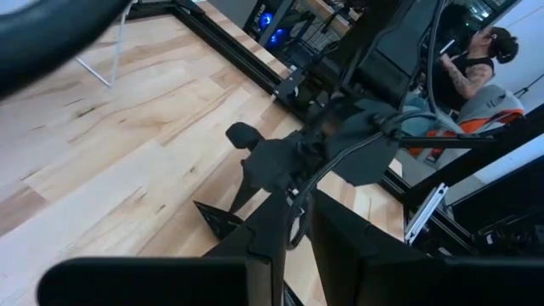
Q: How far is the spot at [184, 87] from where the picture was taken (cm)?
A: 51.5
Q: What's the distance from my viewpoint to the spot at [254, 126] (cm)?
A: 55.9
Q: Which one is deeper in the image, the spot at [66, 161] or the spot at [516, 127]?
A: spot at [516, 127]
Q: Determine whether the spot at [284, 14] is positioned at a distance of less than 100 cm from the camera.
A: Nope
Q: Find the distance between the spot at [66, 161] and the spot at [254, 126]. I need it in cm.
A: 32.1
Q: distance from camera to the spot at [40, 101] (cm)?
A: 34.8
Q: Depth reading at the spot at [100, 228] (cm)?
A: 29.8
